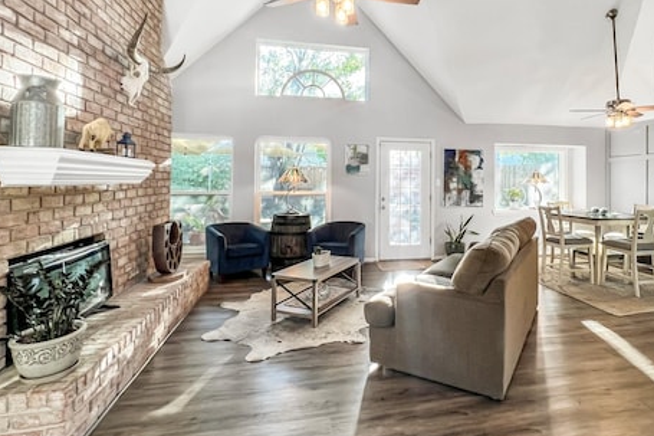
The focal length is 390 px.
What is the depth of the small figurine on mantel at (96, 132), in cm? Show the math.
Endpoints: (80, 134), (114, 134)
Actual size ≈ 22.1 cm
Size in the image = 114 - 80 = 34 px
Distance = focal length * actual size / size in the image = 390 * 22.1 / 34 = 253.5 cm
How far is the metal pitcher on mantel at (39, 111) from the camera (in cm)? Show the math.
Endpoints: (36, 74), (36, 147)
Actual size ≈ 36.2 cm
Size in the image = 147 - 74 = 73 px
Distance = focal length * actual size / size in the image = 390 * 36.2 / 73 = 193.4 cm
